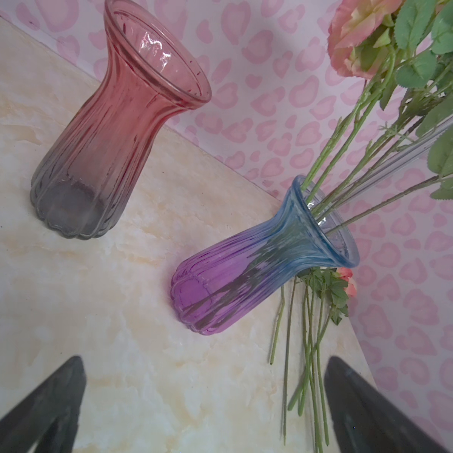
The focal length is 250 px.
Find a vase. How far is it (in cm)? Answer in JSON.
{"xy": [155, 83], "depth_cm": 17.9}
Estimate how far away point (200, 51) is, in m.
0.520
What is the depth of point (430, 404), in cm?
59.6
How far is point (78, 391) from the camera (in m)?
0.090
